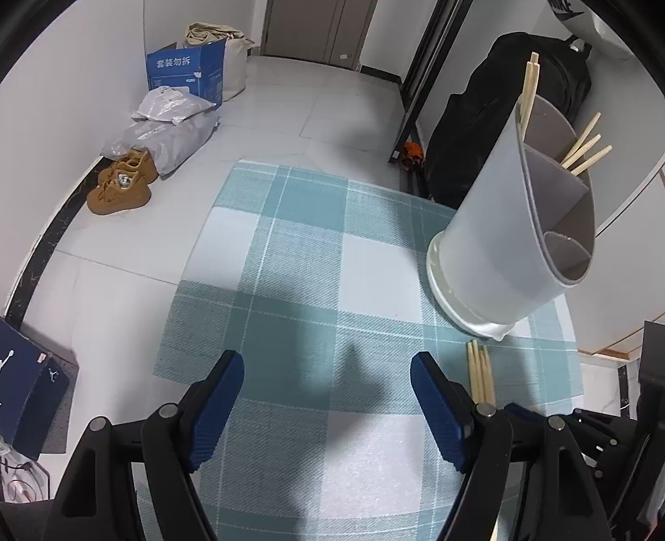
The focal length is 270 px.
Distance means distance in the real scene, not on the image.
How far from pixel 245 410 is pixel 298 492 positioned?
0.06 m

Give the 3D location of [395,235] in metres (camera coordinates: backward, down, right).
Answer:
(-0.247, -0.034, 0.059)

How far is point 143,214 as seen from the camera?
671 millimetres

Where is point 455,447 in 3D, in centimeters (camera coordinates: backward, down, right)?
(-6.2, 5.3, 3.8)

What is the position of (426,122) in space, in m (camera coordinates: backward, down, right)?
(-1.080, -0.701, 0.443)

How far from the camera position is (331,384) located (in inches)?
6.36

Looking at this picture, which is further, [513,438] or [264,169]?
[264,169]

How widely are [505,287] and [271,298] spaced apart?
16.0 cm

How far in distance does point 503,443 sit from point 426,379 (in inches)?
1.66

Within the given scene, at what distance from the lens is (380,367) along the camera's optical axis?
6.91 inches

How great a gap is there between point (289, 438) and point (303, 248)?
140 mm

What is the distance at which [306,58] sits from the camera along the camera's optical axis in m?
1.78

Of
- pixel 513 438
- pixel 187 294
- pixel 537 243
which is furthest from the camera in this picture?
pixel 187 294

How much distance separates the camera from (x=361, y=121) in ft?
4.07

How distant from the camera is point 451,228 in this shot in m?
0.20

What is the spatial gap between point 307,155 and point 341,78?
3.956 ft

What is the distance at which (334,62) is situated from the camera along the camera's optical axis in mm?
1790

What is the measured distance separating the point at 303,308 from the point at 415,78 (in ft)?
6.79

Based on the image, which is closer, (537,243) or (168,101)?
(537,243)

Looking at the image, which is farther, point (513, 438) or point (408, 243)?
point (408, 243)

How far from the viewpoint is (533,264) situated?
0.413 feet

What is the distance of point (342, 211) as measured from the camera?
246 mm

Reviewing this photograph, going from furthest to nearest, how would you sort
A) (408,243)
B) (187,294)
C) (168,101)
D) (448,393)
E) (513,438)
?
(168,101), (408,243), (187,294), (448,393), (513,438)
